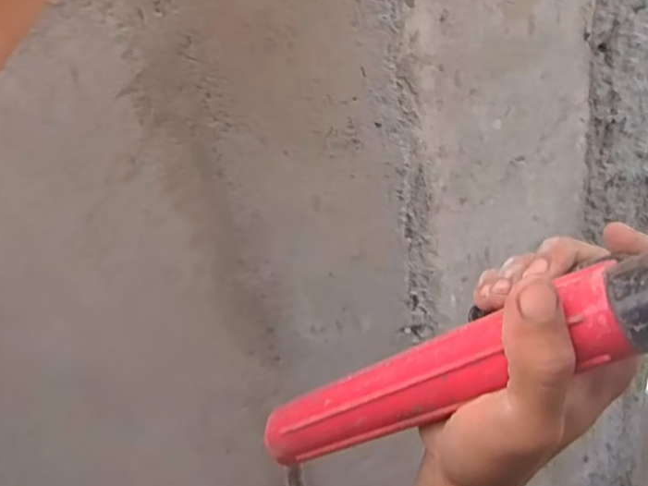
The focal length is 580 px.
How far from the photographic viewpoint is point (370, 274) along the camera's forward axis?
0.62 metres

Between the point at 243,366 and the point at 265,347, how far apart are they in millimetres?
32

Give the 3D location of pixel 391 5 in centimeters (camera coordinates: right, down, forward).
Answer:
(5.9, -20.4, 47.9)

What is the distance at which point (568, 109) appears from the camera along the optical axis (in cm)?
66.0

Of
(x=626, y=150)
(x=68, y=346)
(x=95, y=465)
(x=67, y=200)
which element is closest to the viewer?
(x=67, y=200)

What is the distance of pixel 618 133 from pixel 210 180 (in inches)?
21.54

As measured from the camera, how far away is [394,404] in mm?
264

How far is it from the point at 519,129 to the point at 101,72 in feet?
1.39

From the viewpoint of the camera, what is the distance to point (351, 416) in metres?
0.28

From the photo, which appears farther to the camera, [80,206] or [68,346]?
[68,346]

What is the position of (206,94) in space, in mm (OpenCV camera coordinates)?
(-94, -126, 496)

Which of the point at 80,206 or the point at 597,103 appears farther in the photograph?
the point at 597,103

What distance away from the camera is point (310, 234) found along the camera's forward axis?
1.904ft

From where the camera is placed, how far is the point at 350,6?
46.9cm

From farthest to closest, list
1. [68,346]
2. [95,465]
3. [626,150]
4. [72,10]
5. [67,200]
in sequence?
[626,150], [95,465], [68,346], [67,200], [72,10]

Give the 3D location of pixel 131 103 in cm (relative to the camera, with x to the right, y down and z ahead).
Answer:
(-15.0, -11.4, 48.7)

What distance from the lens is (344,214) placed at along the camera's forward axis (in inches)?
22.57

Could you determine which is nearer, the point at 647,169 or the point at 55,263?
the point at 55,263

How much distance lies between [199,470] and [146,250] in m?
0.31

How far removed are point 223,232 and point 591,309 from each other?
0.41 metres

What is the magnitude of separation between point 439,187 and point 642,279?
1.396ft

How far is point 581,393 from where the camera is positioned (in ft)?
0.73

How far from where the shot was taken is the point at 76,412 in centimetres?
64.3
